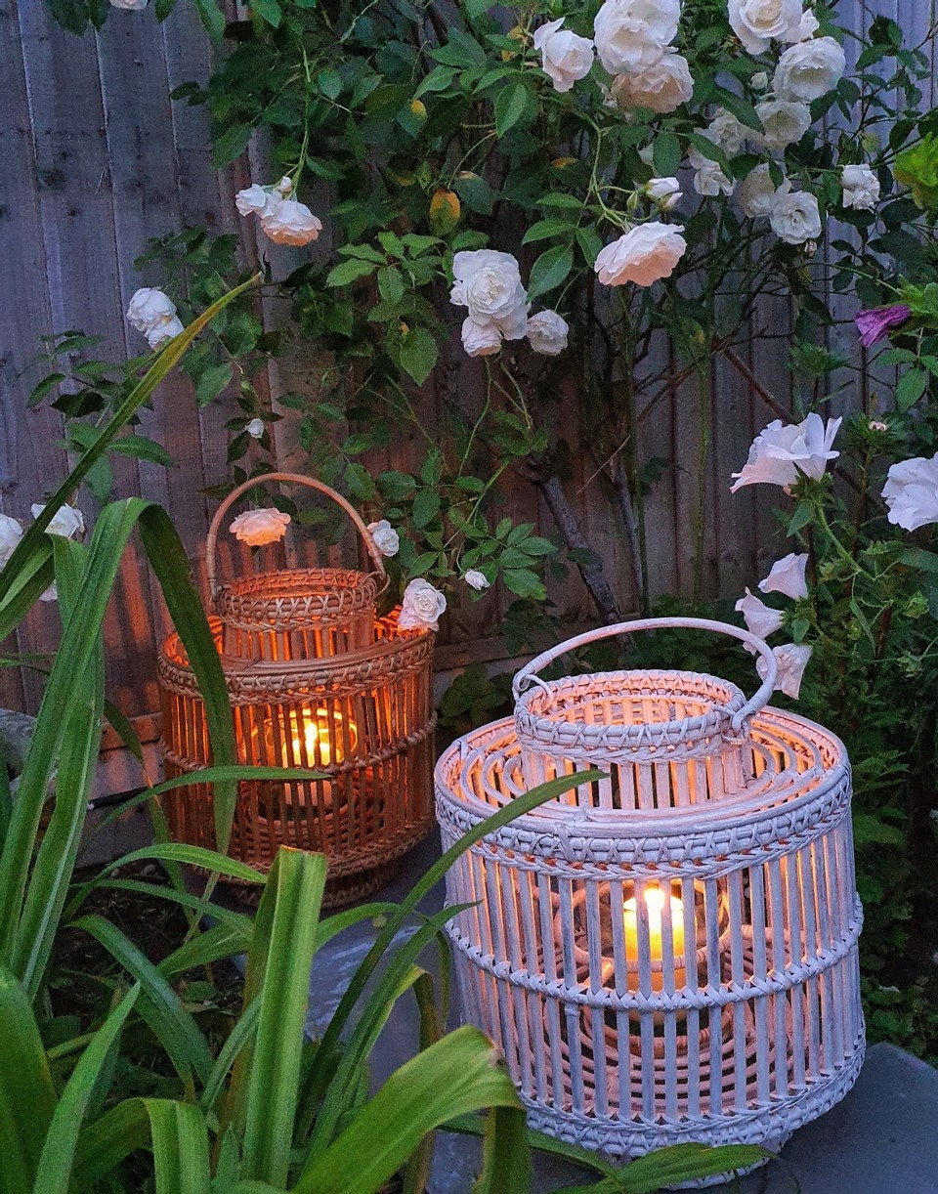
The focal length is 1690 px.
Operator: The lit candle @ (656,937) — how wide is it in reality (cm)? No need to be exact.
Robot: 4 cm
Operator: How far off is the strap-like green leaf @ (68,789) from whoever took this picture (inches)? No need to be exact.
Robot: 44 in
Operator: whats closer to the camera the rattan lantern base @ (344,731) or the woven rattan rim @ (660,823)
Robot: The woven rattan rim
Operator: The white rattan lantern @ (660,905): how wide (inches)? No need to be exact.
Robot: 12 in
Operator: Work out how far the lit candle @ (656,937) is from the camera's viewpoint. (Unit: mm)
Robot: 1303 mm
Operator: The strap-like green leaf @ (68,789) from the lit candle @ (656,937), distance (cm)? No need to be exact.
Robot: 47 cm
